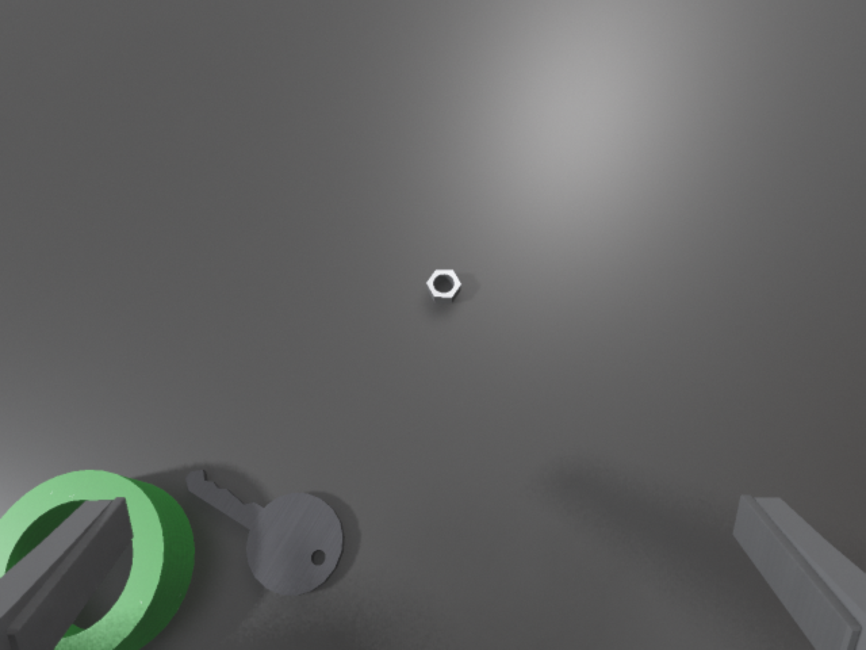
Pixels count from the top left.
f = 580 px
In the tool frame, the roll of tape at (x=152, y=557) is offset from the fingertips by 3 inches left, 2 inches down and 1 inch forward.
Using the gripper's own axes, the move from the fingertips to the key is 2 inches left, 2 inches down and 2 inches forward.
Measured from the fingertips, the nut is 4 inches away.
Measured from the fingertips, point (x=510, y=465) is 3 inches away.
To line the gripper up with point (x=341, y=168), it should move 1 inch left and 2 inches up.
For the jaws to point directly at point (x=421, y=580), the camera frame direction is down.
